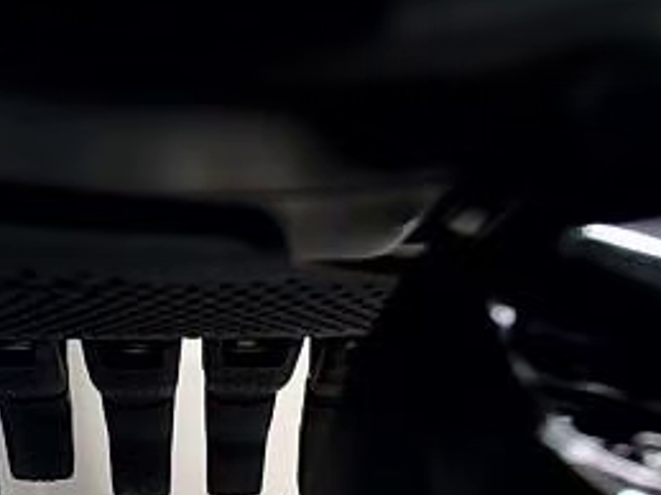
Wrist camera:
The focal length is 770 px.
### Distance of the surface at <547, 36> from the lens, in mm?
~55 mm

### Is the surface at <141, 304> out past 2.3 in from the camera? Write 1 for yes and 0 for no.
1

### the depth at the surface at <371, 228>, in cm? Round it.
~7 cm

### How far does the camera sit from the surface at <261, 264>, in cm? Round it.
~7 cm

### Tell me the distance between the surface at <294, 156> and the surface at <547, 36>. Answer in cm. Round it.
~2 cm

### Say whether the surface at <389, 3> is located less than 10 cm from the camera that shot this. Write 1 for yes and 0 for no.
1

